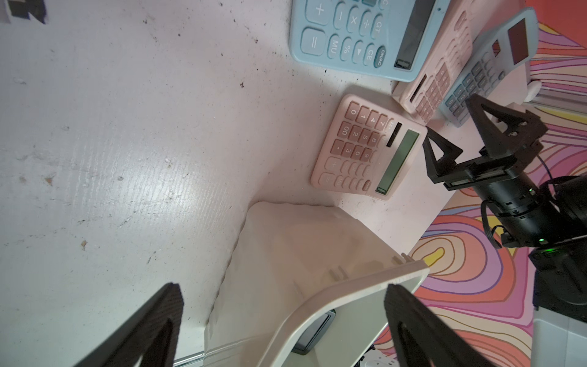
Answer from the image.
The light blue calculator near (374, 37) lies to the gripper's right.
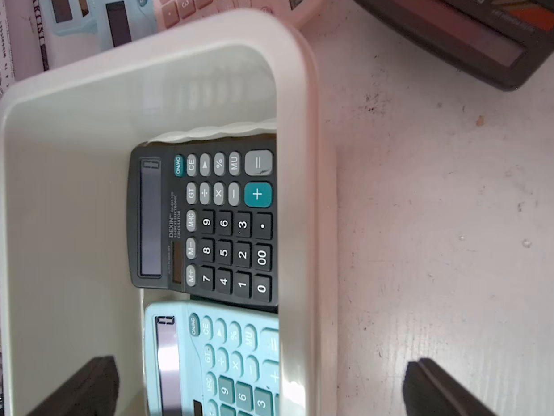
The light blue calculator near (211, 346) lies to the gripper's left.
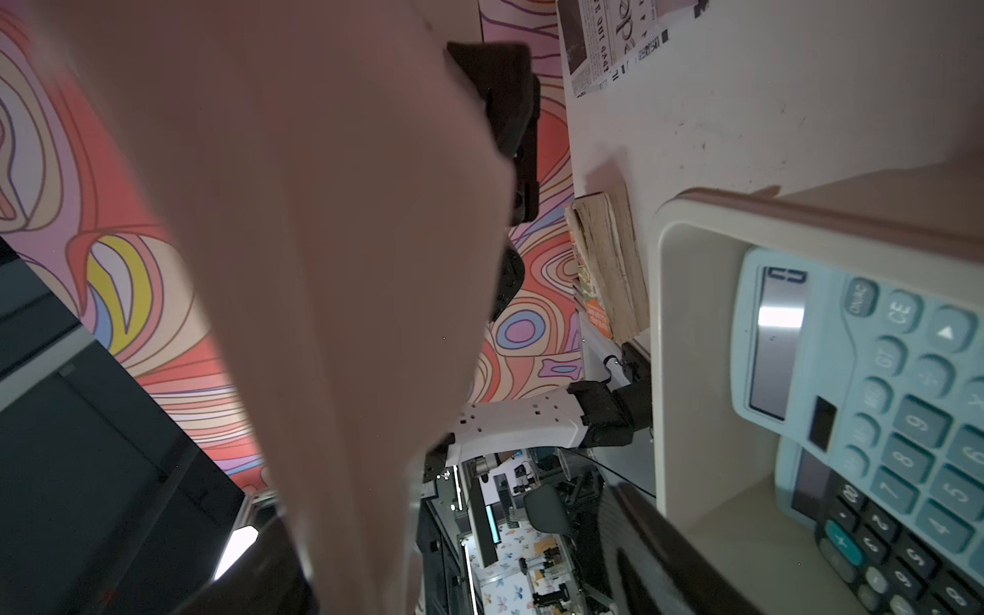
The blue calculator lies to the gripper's right.
